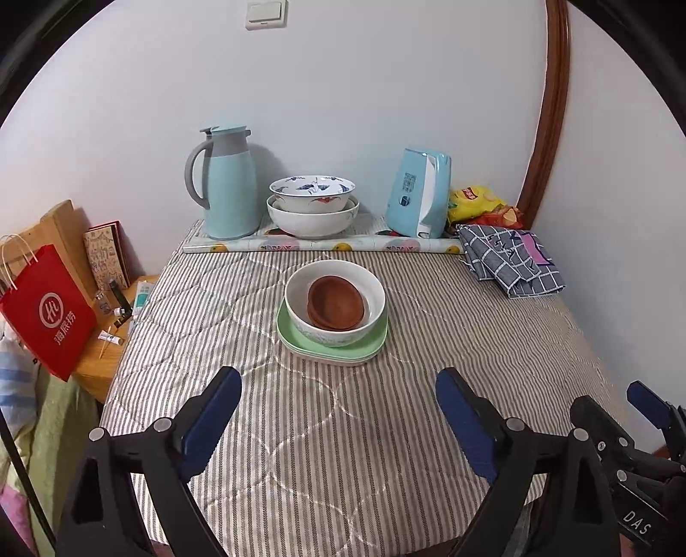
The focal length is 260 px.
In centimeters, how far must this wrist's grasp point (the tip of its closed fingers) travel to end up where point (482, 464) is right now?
8.4

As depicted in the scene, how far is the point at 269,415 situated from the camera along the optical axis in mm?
274

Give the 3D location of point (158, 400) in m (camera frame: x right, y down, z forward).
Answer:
(-0.231, 0.132, 0.262)

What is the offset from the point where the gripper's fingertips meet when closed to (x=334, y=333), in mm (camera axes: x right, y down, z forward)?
(-5, 5, 157)

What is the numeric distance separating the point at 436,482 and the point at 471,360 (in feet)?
0.614

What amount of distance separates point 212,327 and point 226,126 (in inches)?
15.06

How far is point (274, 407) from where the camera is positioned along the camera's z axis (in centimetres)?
28.2

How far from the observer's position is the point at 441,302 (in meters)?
0.436

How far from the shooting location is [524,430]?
0.063 m

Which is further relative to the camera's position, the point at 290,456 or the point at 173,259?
the point at 173,259

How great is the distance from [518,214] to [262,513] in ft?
2.624

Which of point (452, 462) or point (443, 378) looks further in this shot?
point (452, 462)

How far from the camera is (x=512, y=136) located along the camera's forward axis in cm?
54.9

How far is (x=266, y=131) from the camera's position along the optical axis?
51.1 centimetres

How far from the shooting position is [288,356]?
0.339 metres

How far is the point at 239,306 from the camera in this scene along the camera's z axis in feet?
1.306

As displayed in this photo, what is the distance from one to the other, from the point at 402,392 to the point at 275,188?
1.563ft

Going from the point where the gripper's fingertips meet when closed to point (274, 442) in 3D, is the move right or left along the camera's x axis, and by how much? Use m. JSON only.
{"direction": "left", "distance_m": 0.070}

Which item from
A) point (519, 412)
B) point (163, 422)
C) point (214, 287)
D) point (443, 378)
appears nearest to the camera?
point (163, 422)

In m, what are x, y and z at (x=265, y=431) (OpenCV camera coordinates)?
(-0.082, 0.149, 0.261)

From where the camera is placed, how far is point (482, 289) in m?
0.476

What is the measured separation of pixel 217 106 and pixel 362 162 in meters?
0.390

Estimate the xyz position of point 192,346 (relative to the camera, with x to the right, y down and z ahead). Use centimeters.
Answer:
(-21.0, 7.0, 33.2)

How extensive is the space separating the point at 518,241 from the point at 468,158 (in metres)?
0.275

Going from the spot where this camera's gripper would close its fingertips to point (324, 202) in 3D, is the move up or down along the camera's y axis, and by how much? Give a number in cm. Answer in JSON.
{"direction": "up", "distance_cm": 21.5}

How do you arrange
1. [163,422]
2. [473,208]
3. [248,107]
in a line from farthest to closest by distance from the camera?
[473,208] > [248,107] > [163,422]
